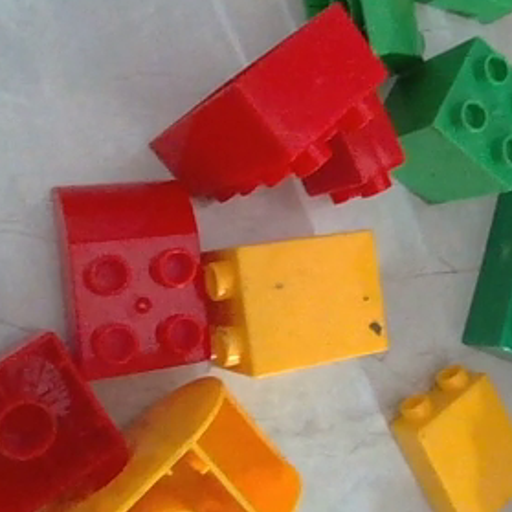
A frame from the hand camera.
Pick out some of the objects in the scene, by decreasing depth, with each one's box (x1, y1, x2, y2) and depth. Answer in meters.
- red toy block: [303, 106, 406, 204], 0.186 m
- yellow toy block: [204, 231, 389, 376], 0.176 m
- red toy block: [53, 182, 211, 380], 0.170 m
- red toy block: [150, 4, 387, 200], 0.141 m

